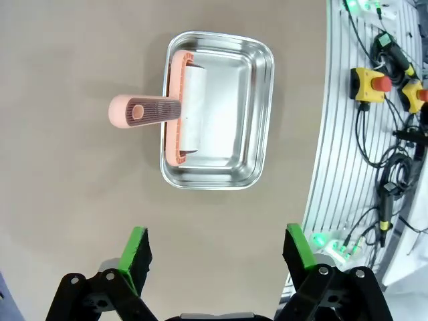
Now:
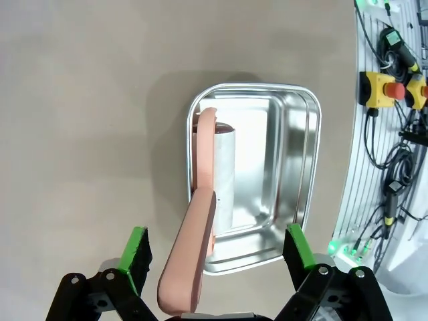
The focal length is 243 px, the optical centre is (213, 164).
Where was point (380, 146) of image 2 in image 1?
[374, 144]
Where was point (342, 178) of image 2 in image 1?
[315, 143]
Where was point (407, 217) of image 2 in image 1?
[405, 227]
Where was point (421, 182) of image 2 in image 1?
[420, 191]
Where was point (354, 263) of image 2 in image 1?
[343, 259]
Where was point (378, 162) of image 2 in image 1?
[371, 161]
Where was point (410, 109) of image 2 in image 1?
[407, 114]
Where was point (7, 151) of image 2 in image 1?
[42, 76]
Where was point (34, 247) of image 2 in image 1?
[41, 156]
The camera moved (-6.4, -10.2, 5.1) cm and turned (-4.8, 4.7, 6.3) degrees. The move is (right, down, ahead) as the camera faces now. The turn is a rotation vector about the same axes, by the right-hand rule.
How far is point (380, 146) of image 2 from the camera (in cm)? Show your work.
In image 1: (374, 144)
Lens distortion: too large to triangulate
Estimated depth ≈ 55.3 cm
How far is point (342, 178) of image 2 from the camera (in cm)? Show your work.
In image 1: (315, 143)
Lens distortion: too large to triangulate
Estimated depth ≈ 32.6 cm
